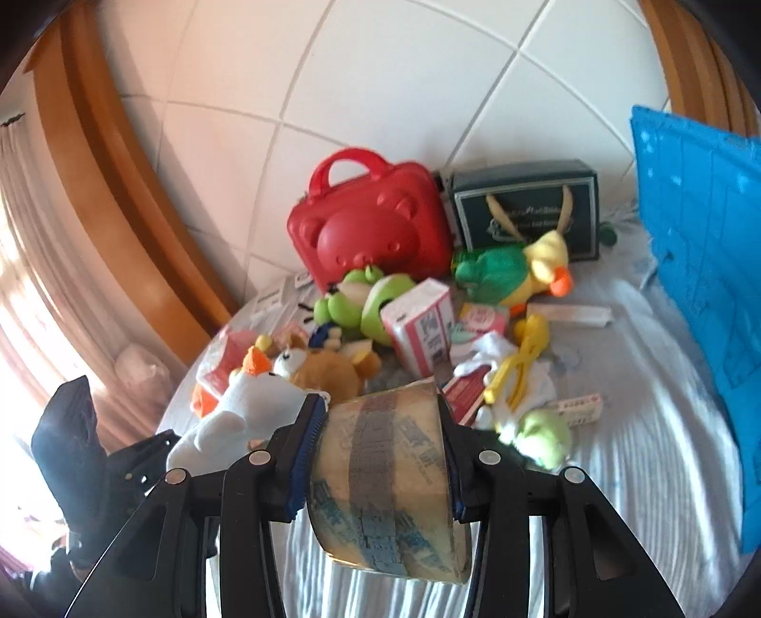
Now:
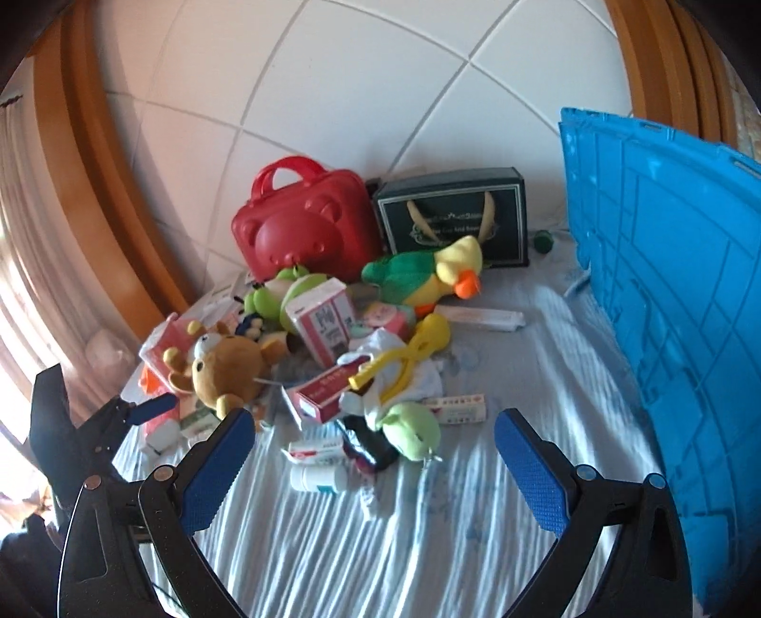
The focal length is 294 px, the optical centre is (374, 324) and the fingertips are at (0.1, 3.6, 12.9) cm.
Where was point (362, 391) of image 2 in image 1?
[494, 403]
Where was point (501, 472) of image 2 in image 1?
[619, 467]
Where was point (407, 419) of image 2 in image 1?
[550, 429]
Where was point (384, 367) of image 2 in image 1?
[507, 375]
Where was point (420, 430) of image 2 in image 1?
[562, 439]
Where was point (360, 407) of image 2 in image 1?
[492, 420]
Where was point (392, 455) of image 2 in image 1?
[522, 466]
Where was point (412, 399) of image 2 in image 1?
[537, 406]
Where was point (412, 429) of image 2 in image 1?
[556, 438]
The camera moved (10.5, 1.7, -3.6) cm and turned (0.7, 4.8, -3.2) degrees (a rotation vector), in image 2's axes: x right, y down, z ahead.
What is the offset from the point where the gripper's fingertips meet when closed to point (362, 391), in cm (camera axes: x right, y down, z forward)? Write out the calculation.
Same point in image 1: (494, 403)
Lens distortion: too large to triangulate
Estimated depth ≈ 31.7 cm
Right of the camera = (x − centre x) × depth ÷ focal length = (362 − 374) × 31.7 ÷ 294 = -1.3 cm
Down from the camera = (y − centre y) × depth ÷ focal length = (391 − 324) × 31.7 ÷ 294 = 7.2 cm
Offset = (right, down, depth) − fingertips = (-1.3, 7.2, 31.7) − (0.1, 3.6, 12.9) = (-1.4, 3.6, 18.8) cm
Is that point where the fingertips would close? no
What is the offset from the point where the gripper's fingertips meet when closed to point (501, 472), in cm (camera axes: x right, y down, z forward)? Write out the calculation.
Same point in image 1: (619, 467)
Lens distortion: too large to triangulate
Estimated depth ≈ 26.0 cm
Right of the camera ≈ 13.3 cm
Down from the camera ≈ 15.5 cm
Offset = (right, down, depth) − fingertips = (13.3, 15.5, 26.0) − (0.1, 3.6, 12.9) = (13.2, 11.9, 13.1) cm
Is that point where the fingertips would close? no
